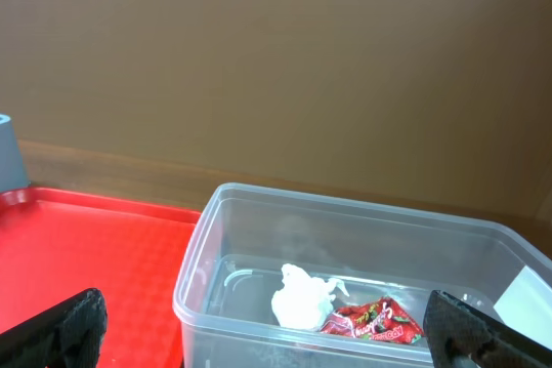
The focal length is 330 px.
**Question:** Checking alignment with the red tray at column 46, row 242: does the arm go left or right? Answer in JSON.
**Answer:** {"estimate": "left"}

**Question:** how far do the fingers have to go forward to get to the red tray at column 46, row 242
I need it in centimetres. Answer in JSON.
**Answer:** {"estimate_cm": 23.9}

